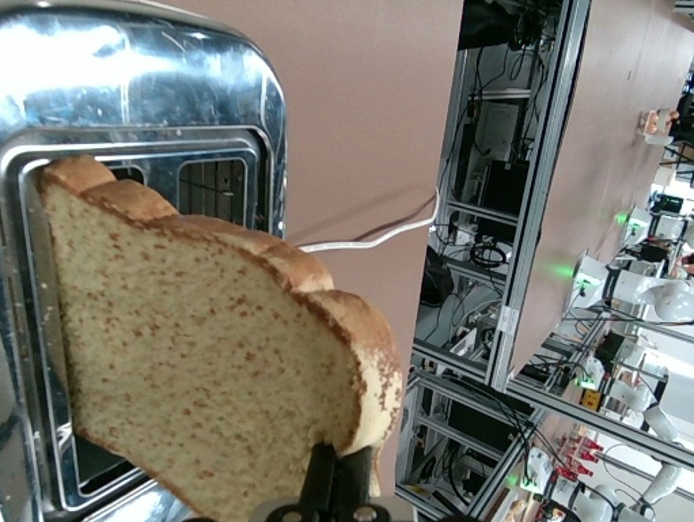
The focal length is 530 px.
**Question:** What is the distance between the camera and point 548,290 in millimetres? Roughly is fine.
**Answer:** 1639 mm

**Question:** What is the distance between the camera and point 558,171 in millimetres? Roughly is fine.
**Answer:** 1336 mm

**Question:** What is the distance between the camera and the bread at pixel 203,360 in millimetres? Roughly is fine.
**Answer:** 173 mm

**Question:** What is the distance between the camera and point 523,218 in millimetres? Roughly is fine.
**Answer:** 1378 mm

